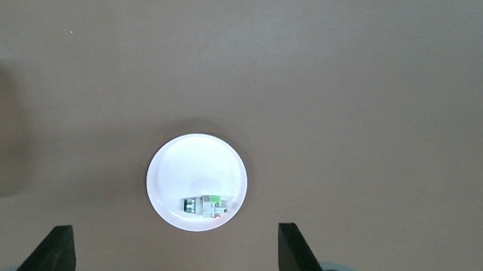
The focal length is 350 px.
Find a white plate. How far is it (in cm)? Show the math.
Pixel: (195, 165)
Opposite edges: (146, 182), (246, 182)
Apparent size = 246 − 146 = 100 px
True size ≈ 18.5 cm
Depth = focal length × true size / apparent size = 350 × 18.5 / 100 = 64.8 cm
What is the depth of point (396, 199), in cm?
65.4
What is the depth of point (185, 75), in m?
0.635
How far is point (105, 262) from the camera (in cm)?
66.6
